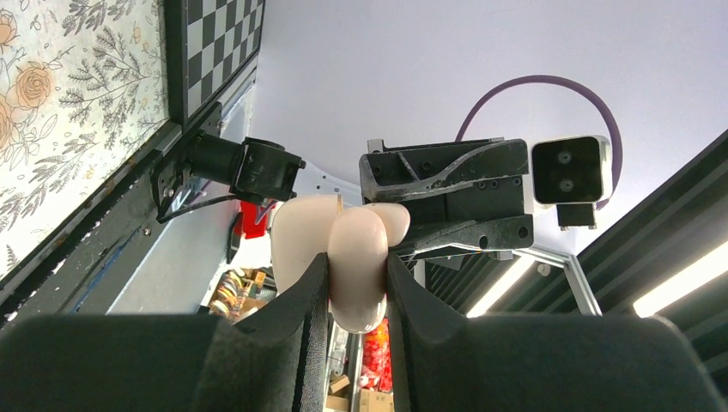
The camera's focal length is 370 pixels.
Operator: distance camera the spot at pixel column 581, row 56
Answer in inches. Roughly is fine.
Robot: 27 in
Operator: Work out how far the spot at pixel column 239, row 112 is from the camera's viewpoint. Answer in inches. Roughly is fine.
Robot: 28 in
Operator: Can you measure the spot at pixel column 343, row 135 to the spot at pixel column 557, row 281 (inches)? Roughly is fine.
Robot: 105 in
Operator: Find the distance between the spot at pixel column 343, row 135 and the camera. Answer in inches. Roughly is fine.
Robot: 33 in
